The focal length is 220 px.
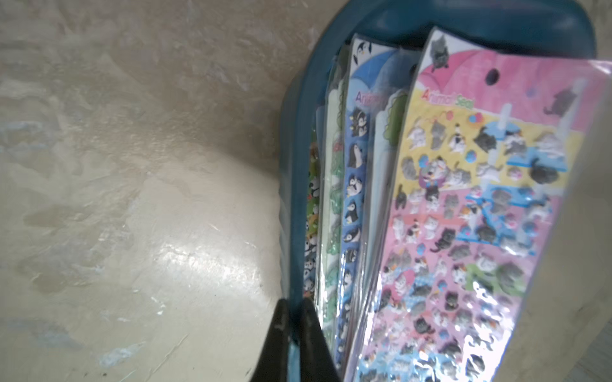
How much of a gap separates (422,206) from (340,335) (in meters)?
0.09

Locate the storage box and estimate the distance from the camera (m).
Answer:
(498, 21), 0.107 m

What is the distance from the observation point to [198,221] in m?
0.13

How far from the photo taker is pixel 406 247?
126 millimetres

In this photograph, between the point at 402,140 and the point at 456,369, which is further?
the point at 456,369

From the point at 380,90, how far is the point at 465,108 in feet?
0.15

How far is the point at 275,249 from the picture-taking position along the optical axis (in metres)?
0.16

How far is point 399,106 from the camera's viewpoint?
105 mm

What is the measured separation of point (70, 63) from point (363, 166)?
0.486 ft

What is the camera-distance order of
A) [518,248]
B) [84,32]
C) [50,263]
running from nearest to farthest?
[84,32] < [50,263] < [518,248]

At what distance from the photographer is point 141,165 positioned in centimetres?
11.5

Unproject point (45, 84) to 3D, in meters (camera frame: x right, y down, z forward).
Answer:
(-0.122, -0.047, 0.093)

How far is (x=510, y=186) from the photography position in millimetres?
128

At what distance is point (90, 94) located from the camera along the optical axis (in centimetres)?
9.9

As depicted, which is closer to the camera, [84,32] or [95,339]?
[84,32]

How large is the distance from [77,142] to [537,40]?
0.774 feet

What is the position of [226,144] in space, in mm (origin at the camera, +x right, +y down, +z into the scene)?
(-49, -27, 127)

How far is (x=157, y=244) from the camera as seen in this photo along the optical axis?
0.13 metres
